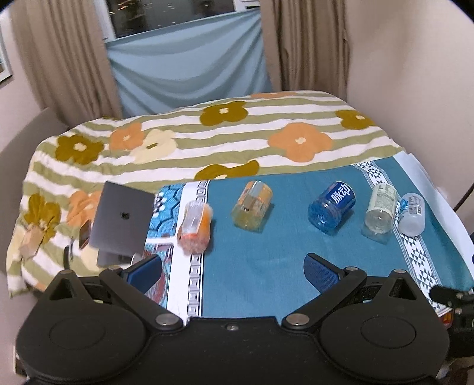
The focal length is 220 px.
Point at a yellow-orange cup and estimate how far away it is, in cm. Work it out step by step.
Pixel: (251, 205)
Opposite edges: (241, 228), (262, 182)
Apparent size = sqrt((262 - 241)^2 + (228 - 182)^2) = 51 px
Physical size: about 9.7 cm
Distance = focal length * physical size / apparent size = 220 * 9.7 / 51 = 41.8 cm
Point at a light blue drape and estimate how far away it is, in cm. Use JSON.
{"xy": [190, 62], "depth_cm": 129.0}
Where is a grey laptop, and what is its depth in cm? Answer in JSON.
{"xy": [121, 218], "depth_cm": 66.7}
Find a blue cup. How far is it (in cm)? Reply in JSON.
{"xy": [331, 208], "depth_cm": 35.6}
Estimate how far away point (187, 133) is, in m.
1.04
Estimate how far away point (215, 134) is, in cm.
101.2
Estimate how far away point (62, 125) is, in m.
1.22
